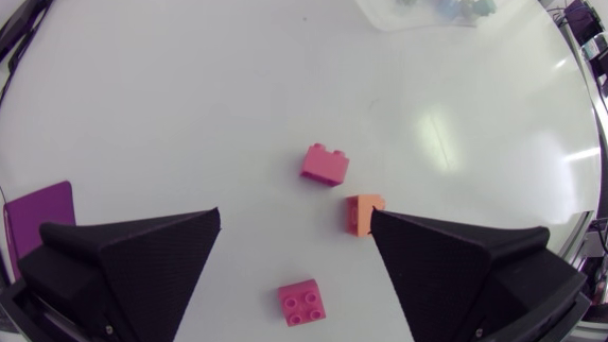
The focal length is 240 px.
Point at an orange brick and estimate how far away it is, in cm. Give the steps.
Location: (361, 214)
Endpoints: (365, 194), (365, 235)
Span in pixels = 235 - 194 = 41 px
Physical span ≈ 3.0 cm
Depth = focal length * physical span / span in pixels = 240 * 3.0 / 41 = 17.6 cm
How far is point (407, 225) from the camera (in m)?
0.076
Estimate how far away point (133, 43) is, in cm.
22.3
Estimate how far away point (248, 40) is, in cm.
22.7
